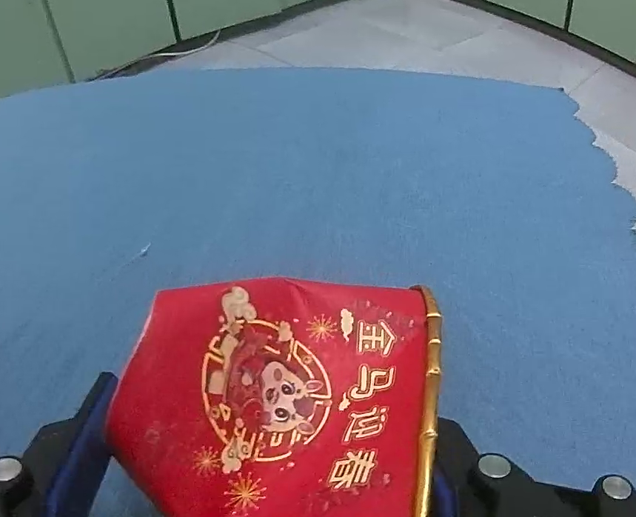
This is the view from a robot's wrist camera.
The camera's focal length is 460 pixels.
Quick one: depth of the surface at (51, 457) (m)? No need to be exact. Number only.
0.07
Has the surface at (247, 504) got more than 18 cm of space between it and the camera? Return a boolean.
False
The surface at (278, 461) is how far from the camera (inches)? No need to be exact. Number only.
3
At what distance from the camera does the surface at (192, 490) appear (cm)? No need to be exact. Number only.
8
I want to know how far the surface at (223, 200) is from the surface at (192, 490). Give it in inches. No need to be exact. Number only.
6
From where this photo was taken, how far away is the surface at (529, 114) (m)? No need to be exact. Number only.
0.26
